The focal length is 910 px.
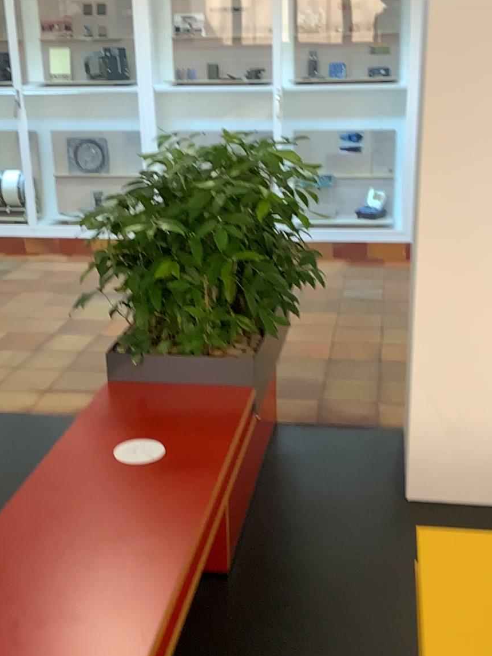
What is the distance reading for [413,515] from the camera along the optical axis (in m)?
3.02

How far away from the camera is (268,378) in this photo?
3.25 m

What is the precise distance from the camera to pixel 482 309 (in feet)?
9.37

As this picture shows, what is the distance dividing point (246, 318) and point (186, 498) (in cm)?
91

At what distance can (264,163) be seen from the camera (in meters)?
3.15

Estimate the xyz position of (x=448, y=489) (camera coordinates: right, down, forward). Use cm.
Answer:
(68, 54, 305)

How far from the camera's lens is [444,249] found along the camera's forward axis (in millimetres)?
2826

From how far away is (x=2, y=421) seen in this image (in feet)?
12.5

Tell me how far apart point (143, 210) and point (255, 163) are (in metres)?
0.45

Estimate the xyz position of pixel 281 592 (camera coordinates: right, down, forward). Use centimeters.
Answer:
(10, 76, 263)

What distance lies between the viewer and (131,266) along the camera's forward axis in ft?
9.95

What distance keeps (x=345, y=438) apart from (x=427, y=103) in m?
1.44

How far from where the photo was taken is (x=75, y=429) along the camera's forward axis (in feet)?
8.68

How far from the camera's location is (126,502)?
2.26 meters

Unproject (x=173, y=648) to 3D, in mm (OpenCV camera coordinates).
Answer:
(-187, 830, 2373)
